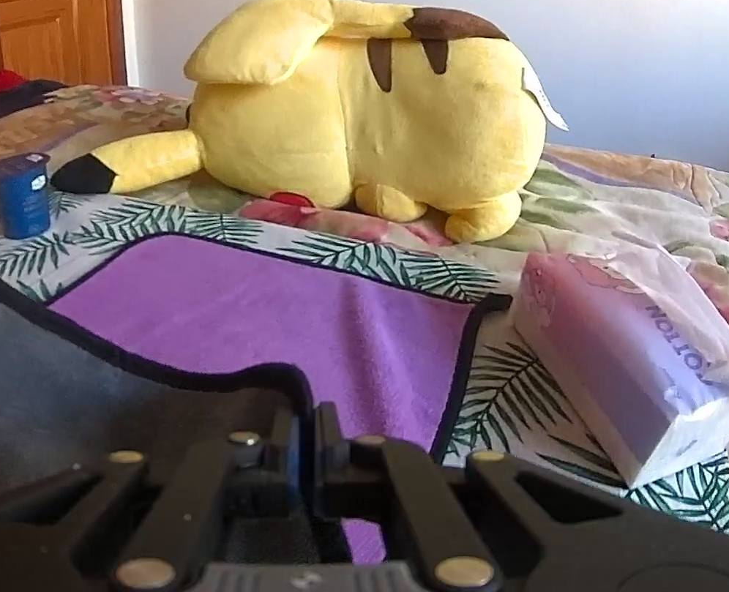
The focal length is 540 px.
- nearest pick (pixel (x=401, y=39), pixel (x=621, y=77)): Pixel (x=401, y=39)
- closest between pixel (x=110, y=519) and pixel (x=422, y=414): Pixel (x=110, y=519)
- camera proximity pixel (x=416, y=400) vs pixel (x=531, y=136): Pixel (x=416, y=400)
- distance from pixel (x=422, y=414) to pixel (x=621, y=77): 134 centimetres
